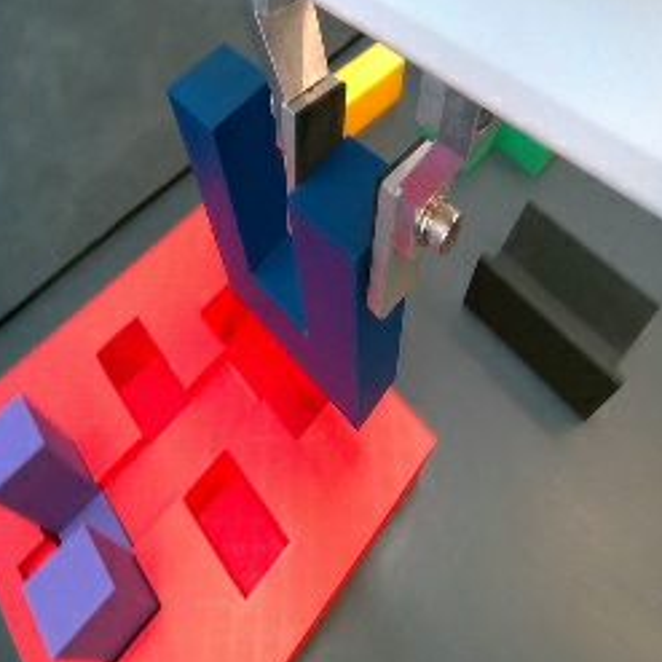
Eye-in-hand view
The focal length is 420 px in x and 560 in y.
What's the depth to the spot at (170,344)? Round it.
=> About 11in
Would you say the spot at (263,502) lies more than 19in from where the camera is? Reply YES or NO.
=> NO
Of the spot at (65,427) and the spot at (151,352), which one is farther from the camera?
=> The spot at (151,352)
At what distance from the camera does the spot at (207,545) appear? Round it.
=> About 9in
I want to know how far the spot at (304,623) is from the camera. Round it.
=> About 9in
